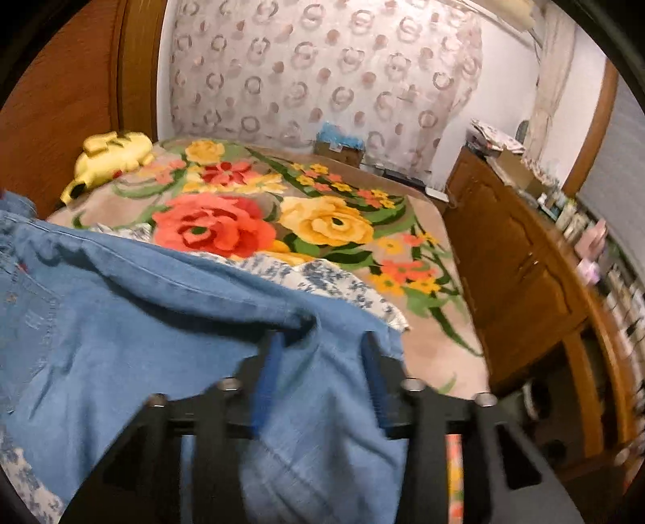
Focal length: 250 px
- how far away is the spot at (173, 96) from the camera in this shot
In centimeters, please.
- 136.6 centimeters.
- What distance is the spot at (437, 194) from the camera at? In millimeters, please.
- 1686 millimeters.
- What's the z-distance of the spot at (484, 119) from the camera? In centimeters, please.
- 134.3 centimeters.
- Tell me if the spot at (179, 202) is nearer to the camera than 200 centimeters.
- Yes.
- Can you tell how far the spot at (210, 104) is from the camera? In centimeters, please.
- 145.0 centimeters.
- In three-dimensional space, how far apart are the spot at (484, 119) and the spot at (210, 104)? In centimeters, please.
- 201.8 centimeters.
